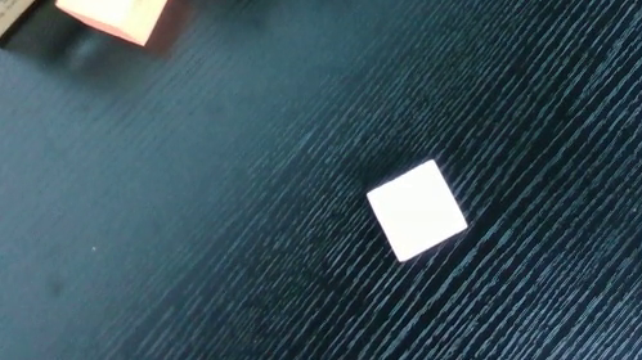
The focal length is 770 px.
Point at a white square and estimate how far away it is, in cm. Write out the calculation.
Position in the image: (416, 207)
Edge pixels: (399, 177), (434, 244)
Apparent span = √((434 − 399)² + (244 − 177)²) = 76 px
Real span ≈ 3.7 cm
Distance from the camera = focal length × real span / apparent span = 770 × 3.7 / 76 = 37.5 cm
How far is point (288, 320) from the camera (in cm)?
37.8
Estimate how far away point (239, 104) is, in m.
0.407
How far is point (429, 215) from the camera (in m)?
0.381
